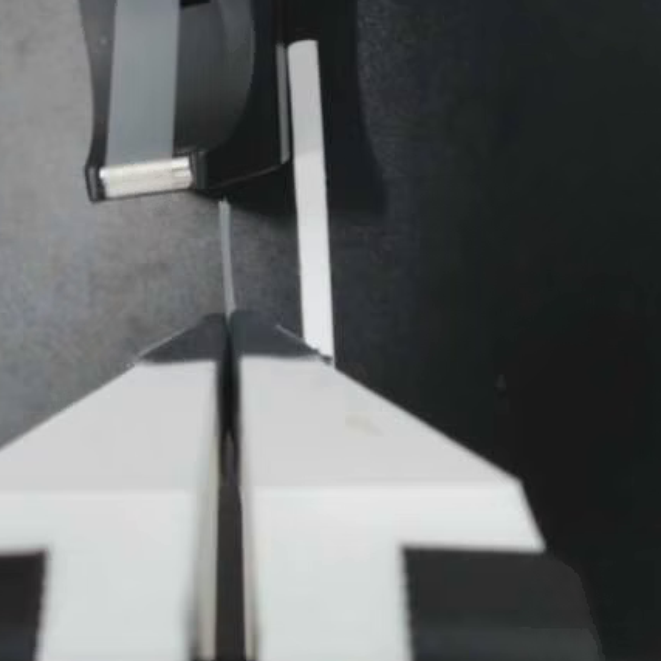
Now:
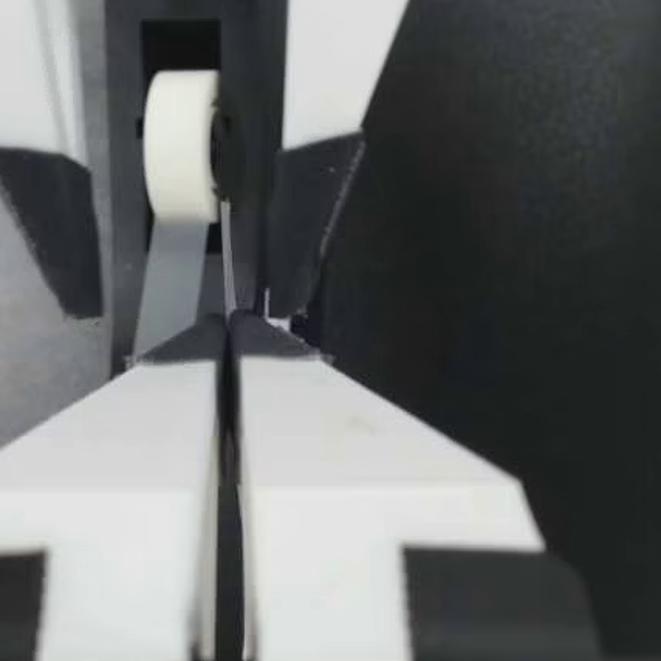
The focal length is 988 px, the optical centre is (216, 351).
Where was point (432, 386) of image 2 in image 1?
[507, 137]
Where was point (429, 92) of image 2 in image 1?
out of view
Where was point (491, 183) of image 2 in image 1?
out of view
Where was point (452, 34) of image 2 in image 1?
out of view
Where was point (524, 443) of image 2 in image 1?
[633, 192]
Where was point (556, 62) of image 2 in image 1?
out of view
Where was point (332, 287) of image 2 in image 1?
[368, 33]
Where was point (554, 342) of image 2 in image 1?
out of view
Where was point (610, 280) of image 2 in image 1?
out of view
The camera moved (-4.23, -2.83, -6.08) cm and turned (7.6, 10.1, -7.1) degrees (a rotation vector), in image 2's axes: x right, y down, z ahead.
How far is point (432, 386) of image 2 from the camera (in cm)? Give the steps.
Same point in image 1: (507, 137)
Lens distortion: small
Without the rotation = (507, 137) rotated by (-7.6, -10.1, 7.1) degrees = (337, 301)
Shift in x = 337 - 432 = -95 px
Pixels from centre = 337 - 216 = 121 px
Depth = (focal length * move right - pixels from centre * move ahead) / shift = (988 * (-4.23) - 121 * (-6.08)) / (-95) = (-4179.24 - (-735.68)) / (-95) = -3443.56 / (-95) = 36.2 cm
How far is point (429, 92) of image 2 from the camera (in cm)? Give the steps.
Same point in image 1: out of view, so can't triangulate
Estimated depth ≈ 36.9 cm
